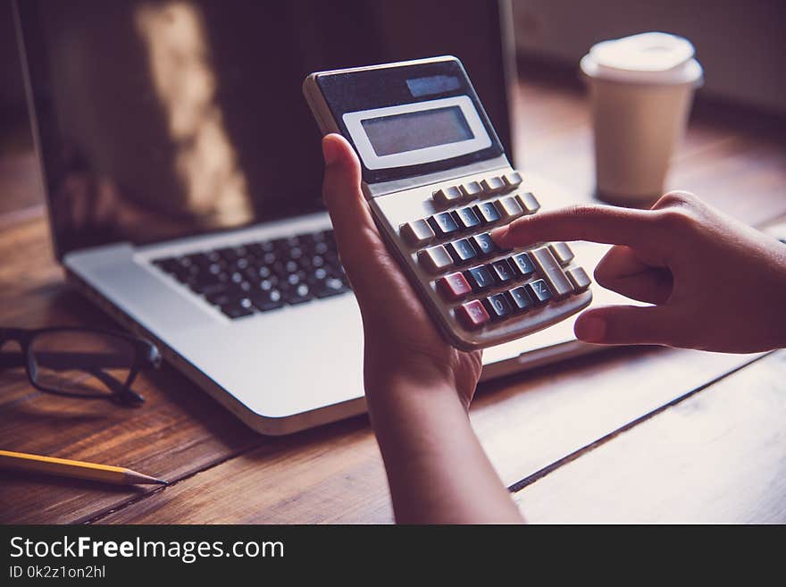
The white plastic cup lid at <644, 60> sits 0.90 m from the camera.
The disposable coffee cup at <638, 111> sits 0.91 m from the camera.
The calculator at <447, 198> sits 0.65 m from the camera.
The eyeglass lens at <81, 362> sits 0.73 m from the camera.
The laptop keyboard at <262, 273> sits 0.78 m from the camera.
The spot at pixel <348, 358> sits 0.70 m from the camera.
